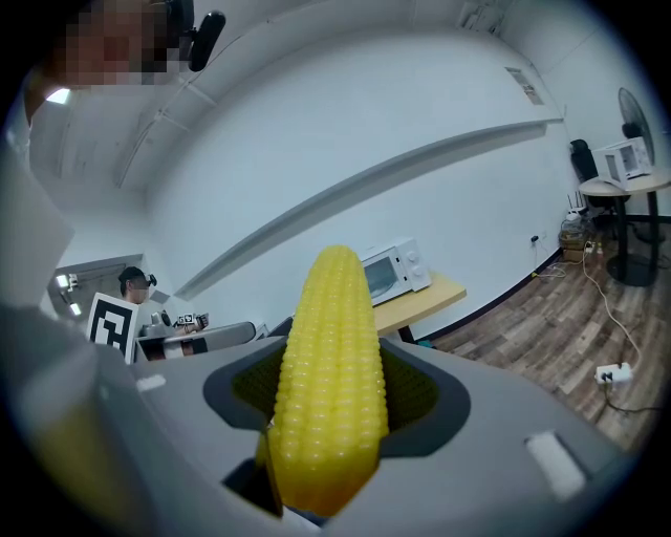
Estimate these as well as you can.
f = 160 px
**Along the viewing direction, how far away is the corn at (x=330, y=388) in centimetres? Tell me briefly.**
6.9 centimeters.

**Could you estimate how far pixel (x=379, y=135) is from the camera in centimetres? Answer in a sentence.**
It's roughly 89.0 centimeters from the lens.

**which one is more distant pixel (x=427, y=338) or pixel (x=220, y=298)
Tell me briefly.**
Probably pixel (x=220, y=298).

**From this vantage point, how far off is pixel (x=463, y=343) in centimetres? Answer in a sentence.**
I'd say 102.7 centimeters.

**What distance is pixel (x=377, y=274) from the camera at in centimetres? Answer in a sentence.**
It's roughly 102.5 centimeters from the lens.

